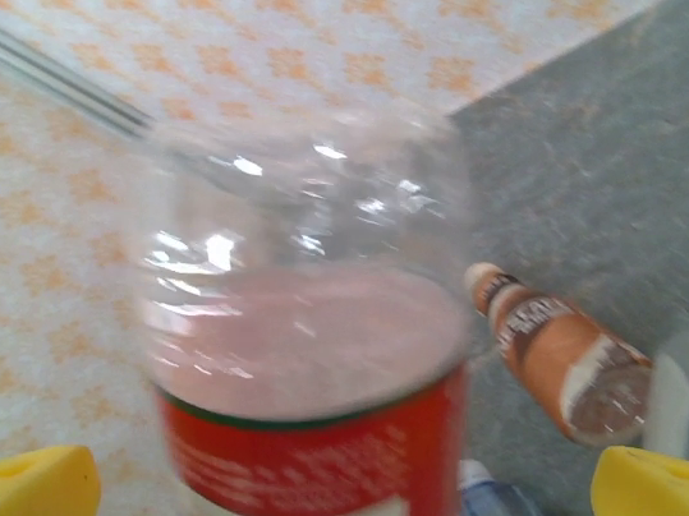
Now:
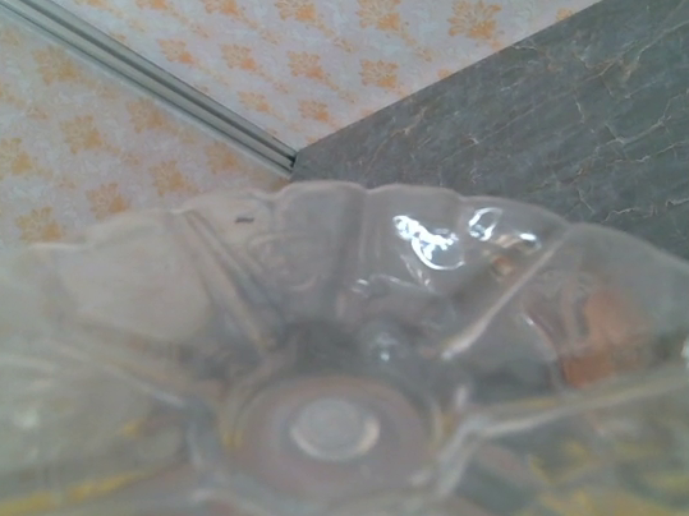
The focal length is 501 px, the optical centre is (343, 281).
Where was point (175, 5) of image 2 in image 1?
[178, 67]
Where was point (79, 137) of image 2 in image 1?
[85, 188]
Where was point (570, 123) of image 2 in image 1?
[541, 160]
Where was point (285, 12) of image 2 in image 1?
[278, 71]
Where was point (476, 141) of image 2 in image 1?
[456, 181]
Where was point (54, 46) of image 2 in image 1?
[64, 106]
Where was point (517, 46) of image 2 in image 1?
[490, 96]
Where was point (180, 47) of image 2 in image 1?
[182, 105]
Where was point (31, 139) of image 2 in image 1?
[39, 191]
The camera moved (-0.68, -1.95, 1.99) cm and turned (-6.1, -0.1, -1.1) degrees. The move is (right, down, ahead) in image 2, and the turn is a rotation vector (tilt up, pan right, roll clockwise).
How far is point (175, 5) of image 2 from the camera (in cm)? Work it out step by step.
In image 1: (178, 67)
Lens distortion: small
With the camera's turn undone = (178, 67) rotated by (6.1, 0.1, 1.1) degrees = (175, -3)
Shift in y = -3 - 5 = -8 px, too small to triangulate
Depth by eye ≈ 58.1 cm
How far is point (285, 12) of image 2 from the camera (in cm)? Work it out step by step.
In image 1: (278, 71)
Lens distortion: small
With the camera's turn undone = (278, 71) rotated by (6.1, 0.1, 1.1) degrees = (280, 4)
Shift in y = 4 - 12 = -8 px, too small to triangulate
Depth by eye ≈ 53.9 cm
